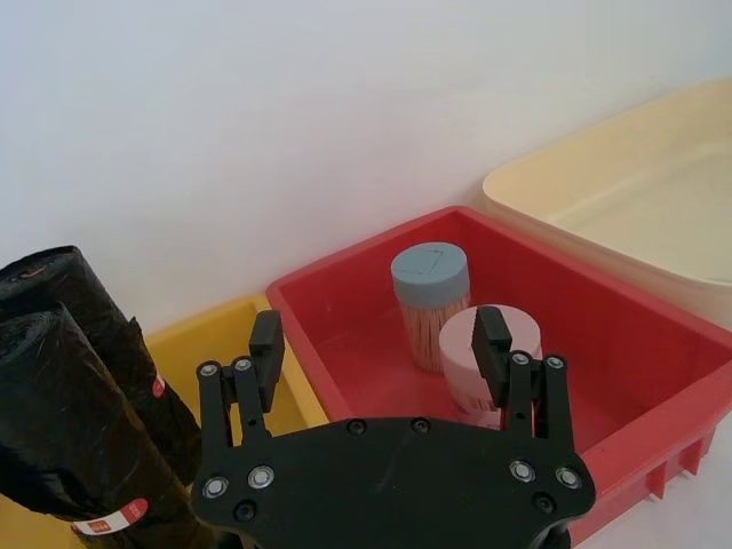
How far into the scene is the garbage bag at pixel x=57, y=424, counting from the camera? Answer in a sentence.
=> The garbage bag at pixel x=57, y=424 has a depth from the camera of 16.4 cm.
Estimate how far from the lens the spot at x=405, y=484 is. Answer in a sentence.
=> The camera is separated from the spot at x=405, y=484 by 10.3 cm.
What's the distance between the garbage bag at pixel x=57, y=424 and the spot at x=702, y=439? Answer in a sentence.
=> A string stretched from the garbage bag at pixel x=57, y=424 to the spot at x=702, y=439 would measure 27.3 cm.
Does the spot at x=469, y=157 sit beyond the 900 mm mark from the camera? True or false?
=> False
